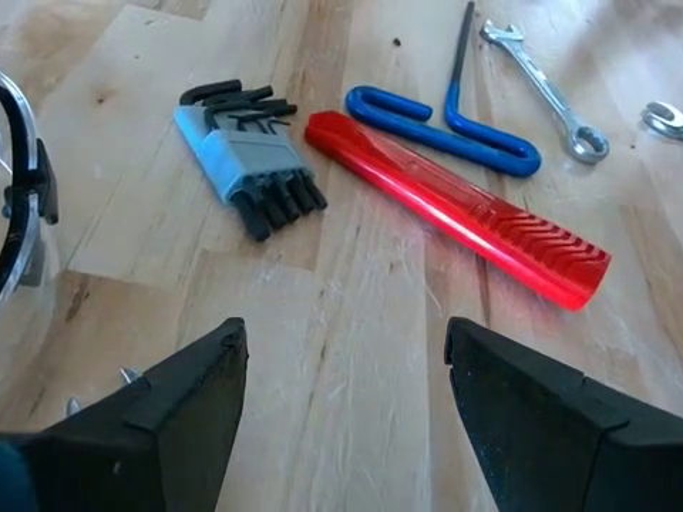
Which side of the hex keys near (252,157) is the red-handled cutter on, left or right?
Right.
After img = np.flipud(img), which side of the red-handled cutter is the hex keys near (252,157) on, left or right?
Left.
